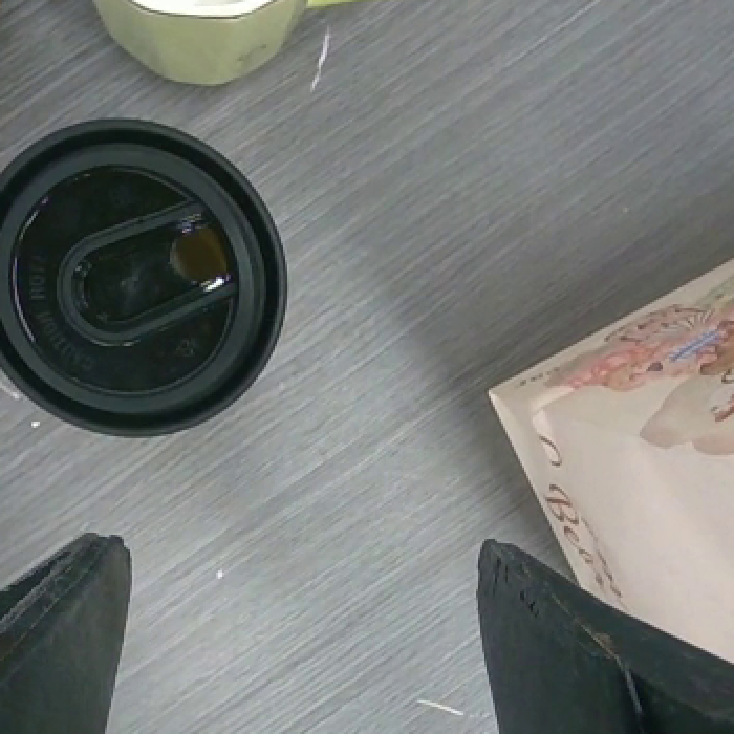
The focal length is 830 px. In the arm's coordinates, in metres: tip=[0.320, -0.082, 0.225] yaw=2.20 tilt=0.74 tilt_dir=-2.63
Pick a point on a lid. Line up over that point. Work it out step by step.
Lid: at (128, 256)
Going straight down, the gripper lands at: (250, 425)
Gap right in the image ~ -0.038 m
Gap up in the image ~ 0.060 m
Image right, in the arm's axes = (cos(yaw), sin(yaw)) = (cos(2.20), sin(2.20)) = (-0.589, 0.808)
Image up, in the arm's axes = (-sin(yaw), cos(yaw)) = (-0.808, -0.589)
Move = gap right * image right + gap up * image up = -0.038 * (-0.589, 0.808) + 0.060 * (-0.808, -0.589) = (-0.026, -0.066) m
New position = tip + move = (0.320, -0.082) + (-0.026, -0.066) = (0.294, -0.148) m
Length of the move = sqrt((-0.026)**2 + (-0.066)**2) = 0.071 m
Lined up to begin with (within 0.02 m)? 0.071 >= 0.02, so no
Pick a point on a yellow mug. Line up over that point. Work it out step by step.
Yellow mug: at (202, 11)
Going straight down, the gripper lands at: (250, 425)
Gap right in the image ~ -0.018 m
Gap up in the image ~ 0.125 m
Image right, in the arm's axes = (cos(yaw), sin(yaw)) = (cos(2.20), sin(2.20)) = (-0.589, 0.808)
Image up, in the arm's axes = (-sin(yaw), cos(yaw)) = (-0.808, -0.589)
Move = gap right * image right + gap up * image up = -0.018 * (-0.589, 0.808) + 0.125 * (-0.808, -0.589) = (-0.090, -0.088) m
New position = tip + move = (0.320, -0.082) + (-0.090, -0.088) = (0.230, -0.170) m
Length of the move = sqrt((-0.090)**2 + (-0.088)**2) = 0.126 m
Lined up to begin with (within 0.02 m)? 0.126 >= 0.02, so no
